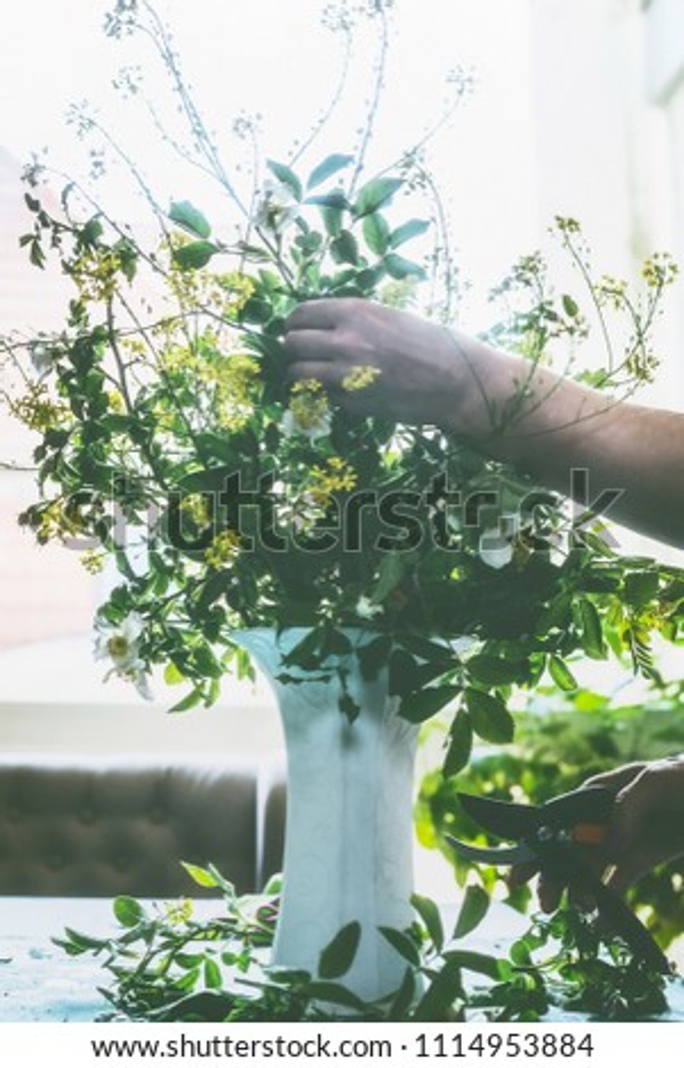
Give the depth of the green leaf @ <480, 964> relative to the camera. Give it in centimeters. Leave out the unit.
124.0

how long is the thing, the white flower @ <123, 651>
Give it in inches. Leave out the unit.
2.4

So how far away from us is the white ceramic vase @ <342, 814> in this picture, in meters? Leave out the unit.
1.349

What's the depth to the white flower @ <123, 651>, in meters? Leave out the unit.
1.326

